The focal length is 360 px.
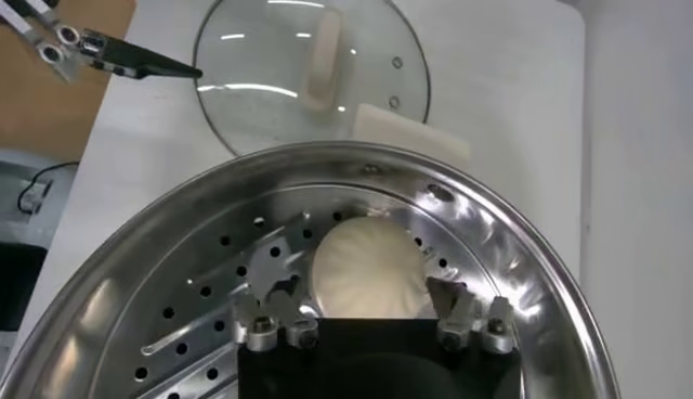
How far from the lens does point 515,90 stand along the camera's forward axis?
1.594 ft

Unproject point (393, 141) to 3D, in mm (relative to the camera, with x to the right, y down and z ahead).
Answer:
(26, -36, 213)

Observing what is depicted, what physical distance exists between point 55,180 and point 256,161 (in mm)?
869

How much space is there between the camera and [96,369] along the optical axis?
175 millimetres

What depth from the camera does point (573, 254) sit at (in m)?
0.456

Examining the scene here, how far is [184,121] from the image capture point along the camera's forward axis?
0.390 meters

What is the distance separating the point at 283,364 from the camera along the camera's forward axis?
0.132 m

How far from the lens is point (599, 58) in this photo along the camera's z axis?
51.0 cm

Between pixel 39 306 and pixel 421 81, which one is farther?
pixel 421 81

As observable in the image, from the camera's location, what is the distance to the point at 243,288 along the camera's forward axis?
243 mm

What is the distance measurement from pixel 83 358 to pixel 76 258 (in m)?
0.228

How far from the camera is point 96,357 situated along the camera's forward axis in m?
0.174

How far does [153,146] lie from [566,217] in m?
0.511

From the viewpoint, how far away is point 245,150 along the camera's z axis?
1.294ft

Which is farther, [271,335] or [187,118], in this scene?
[187,118]

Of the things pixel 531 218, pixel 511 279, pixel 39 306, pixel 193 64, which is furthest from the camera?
pixel 531 218

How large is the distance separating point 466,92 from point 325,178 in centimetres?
33.1

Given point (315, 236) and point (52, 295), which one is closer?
point (315, 236)

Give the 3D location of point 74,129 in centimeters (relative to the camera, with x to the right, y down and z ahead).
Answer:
(-85.0, -21.9, 107.9)

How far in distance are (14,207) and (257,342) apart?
3.193 ft

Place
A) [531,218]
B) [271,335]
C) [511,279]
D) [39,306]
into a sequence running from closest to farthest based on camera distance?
[271,335]
[511,279]
[39,306]
[531,218]

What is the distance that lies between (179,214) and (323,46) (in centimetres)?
24.7

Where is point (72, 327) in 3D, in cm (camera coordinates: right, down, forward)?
(-12.4, 5.6, 15.6)
